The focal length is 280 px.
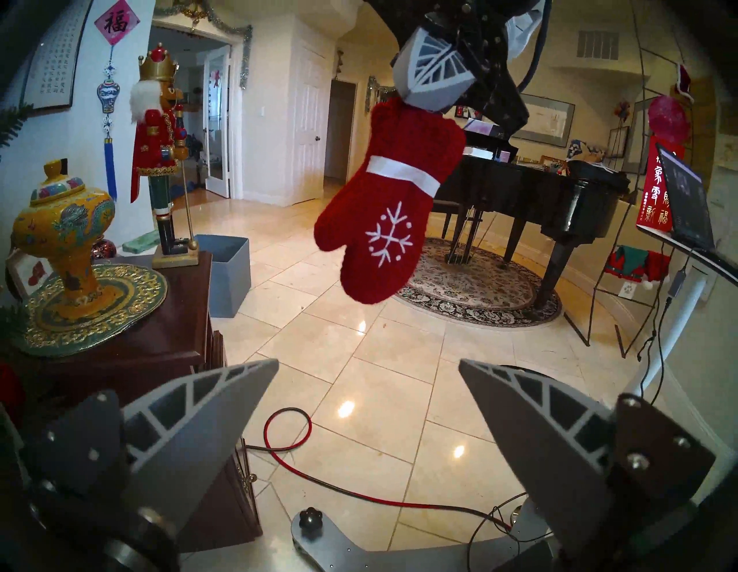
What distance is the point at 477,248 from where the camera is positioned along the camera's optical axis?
310.7cm

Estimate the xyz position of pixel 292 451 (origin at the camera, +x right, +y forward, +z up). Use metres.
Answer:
(-0.251, 0.880, -0.544)

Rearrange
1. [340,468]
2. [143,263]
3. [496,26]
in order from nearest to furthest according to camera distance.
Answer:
[496,26] < [143,263] < [340,468]

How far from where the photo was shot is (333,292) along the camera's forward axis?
6.046 ft

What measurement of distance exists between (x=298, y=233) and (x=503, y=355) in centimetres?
213.2

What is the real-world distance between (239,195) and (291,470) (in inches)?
143.92

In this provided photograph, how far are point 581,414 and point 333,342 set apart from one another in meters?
1.382

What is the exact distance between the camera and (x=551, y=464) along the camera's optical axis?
0.059 meters

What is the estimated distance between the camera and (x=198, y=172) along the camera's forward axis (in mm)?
4030

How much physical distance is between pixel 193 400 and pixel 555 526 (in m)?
0.104

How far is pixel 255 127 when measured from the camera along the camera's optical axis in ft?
10.561

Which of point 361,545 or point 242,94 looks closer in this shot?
point 361,545

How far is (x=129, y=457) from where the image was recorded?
0.053 meters

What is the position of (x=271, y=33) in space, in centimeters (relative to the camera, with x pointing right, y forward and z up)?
(-110.3, 268.4, 289.0)

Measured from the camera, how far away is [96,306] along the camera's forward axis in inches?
12.95

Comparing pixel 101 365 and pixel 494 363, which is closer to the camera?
pixel 101 365

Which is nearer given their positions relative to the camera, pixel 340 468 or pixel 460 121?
pixel 340 468

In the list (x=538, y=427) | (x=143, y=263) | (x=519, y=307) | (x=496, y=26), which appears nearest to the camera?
(x=538, y=427)

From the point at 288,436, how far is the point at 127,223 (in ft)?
5.021

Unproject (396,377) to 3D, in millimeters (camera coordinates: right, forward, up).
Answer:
(128, 1248, -406)

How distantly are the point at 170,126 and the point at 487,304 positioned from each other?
202.3cm

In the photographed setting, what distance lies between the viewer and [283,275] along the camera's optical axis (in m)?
1.948

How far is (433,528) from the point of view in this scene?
71.3cm
